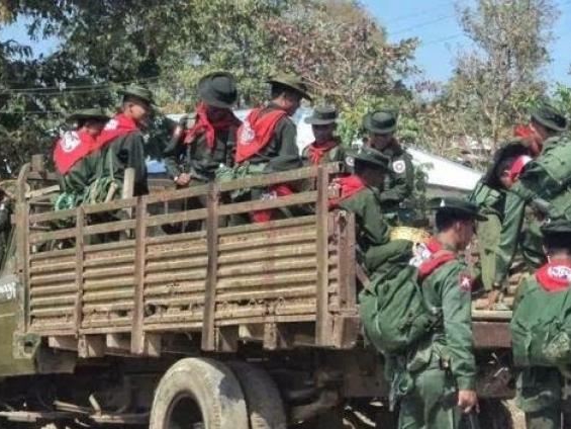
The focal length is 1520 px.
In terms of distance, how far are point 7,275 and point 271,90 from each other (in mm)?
2962

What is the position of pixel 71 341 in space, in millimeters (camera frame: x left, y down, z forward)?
(1467, 869, 10375)

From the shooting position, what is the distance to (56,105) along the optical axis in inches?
789

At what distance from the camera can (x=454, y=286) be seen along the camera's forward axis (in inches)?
282

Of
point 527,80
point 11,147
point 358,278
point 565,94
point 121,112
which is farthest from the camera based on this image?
point 527,80

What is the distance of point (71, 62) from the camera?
2042 cm

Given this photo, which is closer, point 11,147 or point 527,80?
point 11,147

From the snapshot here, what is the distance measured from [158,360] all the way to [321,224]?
278 centimetres

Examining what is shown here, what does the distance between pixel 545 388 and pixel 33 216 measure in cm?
482

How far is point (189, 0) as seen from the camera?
20340 millimetres

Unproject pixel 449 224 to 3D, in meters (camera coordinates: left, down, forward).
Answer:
(-0.79, 0.05, 7.38)

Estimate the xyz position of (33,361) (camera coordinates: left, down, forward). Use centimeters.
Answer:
(179, 105, 1080)

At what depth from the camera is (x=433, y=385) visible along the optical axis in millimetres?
7263

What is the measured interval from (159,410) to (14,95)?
11.1 meters

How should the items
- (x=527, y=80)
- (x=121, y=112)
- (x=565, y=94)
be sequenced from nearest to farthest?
1. (x=121, y=112)
2. (x=565, y=94)
3. (x=527, y=80)

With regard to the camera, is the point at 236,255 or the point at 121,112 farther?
the point at 121,112

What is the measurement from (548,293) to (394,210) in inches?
75.1

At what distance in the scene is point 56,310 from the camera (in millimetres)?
10443

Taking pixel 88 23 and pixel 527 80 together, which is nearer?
pixel 88 23

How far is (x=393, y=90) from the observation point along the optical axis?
2870 centimetres

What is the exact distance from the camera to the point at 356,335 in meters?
7.72

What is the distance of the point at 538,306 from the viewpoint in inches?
283

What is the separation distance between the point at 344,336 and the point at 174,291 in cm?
175
